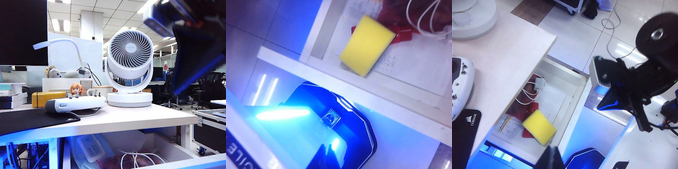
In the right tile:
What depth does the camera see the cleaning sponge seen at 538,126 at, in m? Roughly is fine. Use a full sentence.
The distance between the lens and the cleaning sponge seen at 538,126 is 0.54 m.
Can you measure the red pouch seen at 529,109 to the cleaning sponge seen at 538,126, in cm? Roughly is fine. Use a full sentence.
From the red pouch seen at 529,109 to the cleaning sponge seen at 538,126 it is 8 cm.
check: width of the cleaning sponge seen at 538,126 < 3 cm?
no
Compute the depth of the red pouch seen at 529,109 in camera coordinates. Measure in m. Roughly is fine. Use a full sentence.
The camera sees the red pouch seen at 529,109 at a depth of 0.59 m.
